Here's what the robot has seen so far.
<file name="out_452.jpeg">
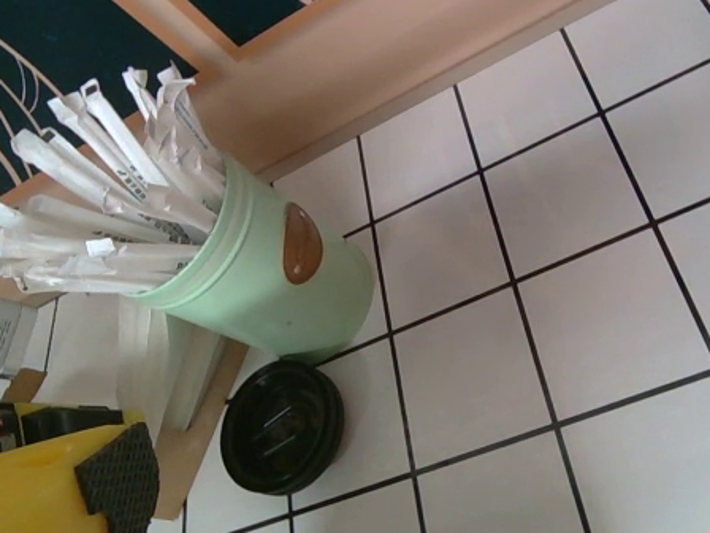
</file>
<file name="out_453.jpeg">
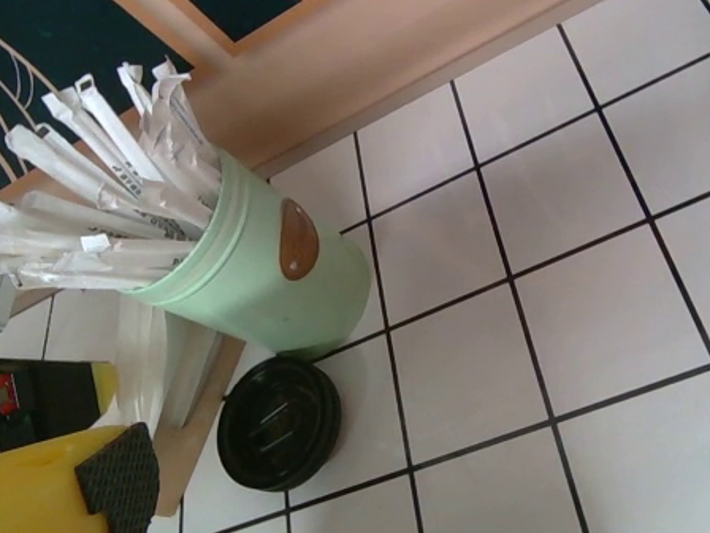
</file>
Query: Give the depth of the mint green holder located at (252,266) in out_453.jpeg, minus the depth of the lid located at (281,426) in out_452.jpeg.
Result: -6.2 centimeters
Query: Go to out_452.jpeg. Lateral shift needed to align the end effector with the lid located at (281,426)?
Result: 11.8 centimeters to the left
